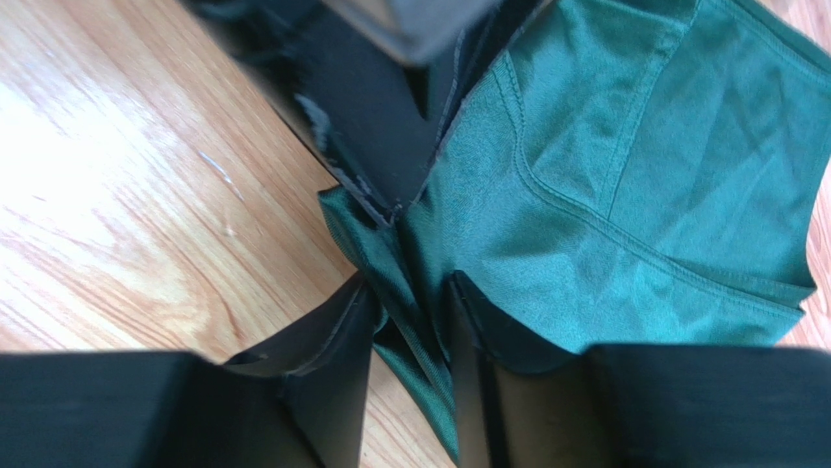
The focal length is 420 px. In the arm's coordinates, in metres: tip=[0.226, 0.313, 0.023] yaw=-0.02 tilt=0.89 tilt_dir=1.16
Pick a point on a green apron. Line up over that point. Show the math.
Green apron: at (615, 203)
Spot straight below the gripper: (408, 280)
Error right in the picture ≈ 0.110 m
Error up in the picture ≈ 0.026 m
Picture right, in the arm's axes = (cos(yaw), sin(yaw)) = (cos(-0.02), sin(-0.02)) = (1.000, -0.020)
Picture up, in the arm's axes = (-sin(yaw), cos(yaw)) = (0.020, 1.000)
Move = error right × picture right + error up × picture up = 0.110 × (1.000, -0.020) + 0.026 × (0.020, 1.000) = (0.111, 0.024) m
Goal = tip + move = (0.226, 0.313) + (0.111, 0.024) = (0.337, 0.337) m
Length of the move = √(0.111² + 0.024²) = 0.114 m
Lined up before the move (within 0.02 m)? 0.114 ≥ 0.02, so no
